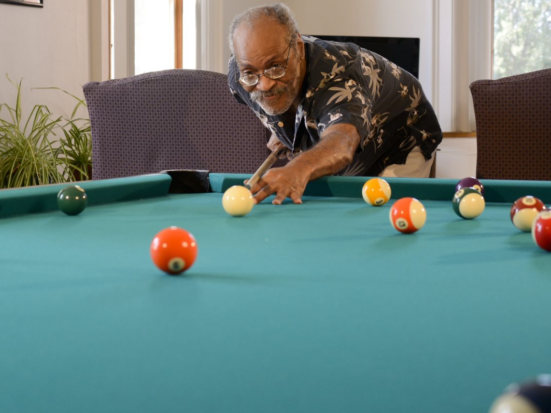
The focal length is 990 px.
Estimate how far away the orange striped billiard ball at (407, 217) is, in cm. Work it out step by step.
Edges: (389, 215), (426, 215)
True size ≈ 6.7 cm
Size in the image = 426 - 389 = 37 px
Distance from the camera = focal length · true size / size in the image = 990 · 6.7 / 37 = 179.3 cm
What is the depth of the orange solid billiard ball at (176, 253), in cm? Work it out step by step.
Edges: (174, 226), (174, 274)
True size ≈ 6.8 cm
Size in the image = 274 - 226 = 48 px
Distance from the camera = focal length · true size / size in the image = 990 · 6.8 / 48 = 140.2 cm
